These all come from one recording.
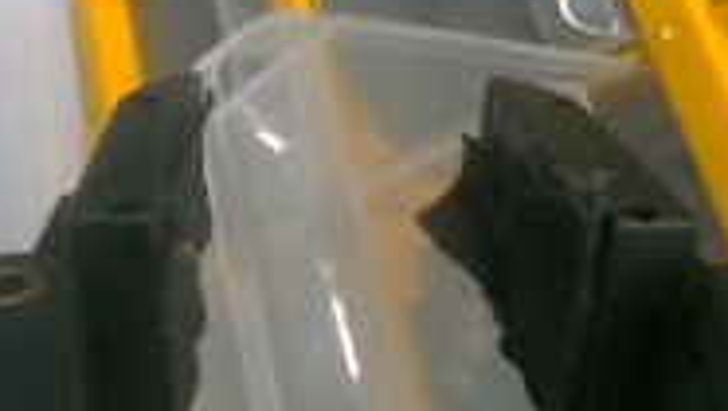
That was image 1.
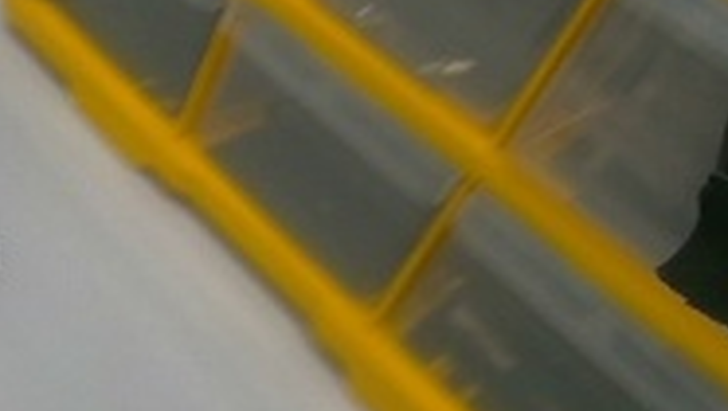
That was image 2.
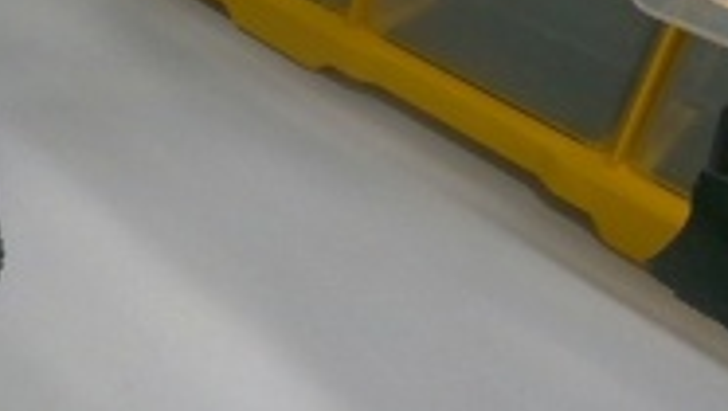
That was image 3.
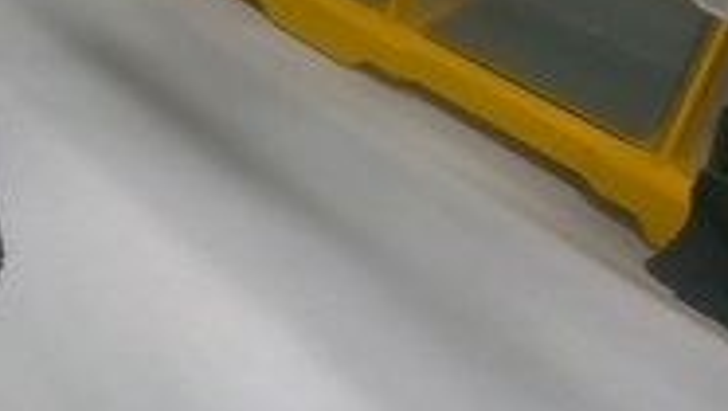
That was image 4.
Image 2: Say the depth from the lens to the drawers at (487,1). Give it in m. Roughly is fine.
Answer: 0.29m
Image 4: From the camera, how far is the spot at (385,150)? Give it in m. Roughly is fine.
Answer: 0.33m
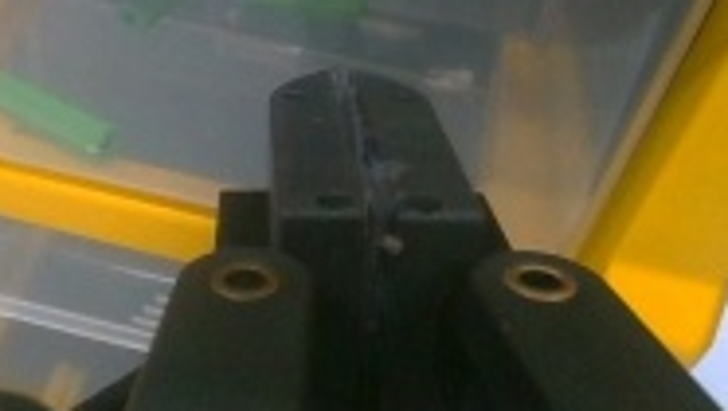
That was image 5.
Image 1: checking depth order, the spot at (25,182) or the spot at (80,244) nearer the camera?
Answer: The spot at (80,244)
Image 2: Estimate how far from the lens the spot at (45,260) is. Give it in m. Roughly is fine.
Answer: 0.33m
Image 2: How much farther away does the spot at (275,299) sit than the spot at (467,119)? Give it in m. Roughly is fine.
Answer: 0.07m
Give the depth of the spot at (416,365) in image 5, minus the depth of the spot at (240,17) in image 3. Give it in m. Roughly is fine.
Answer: -0.30m
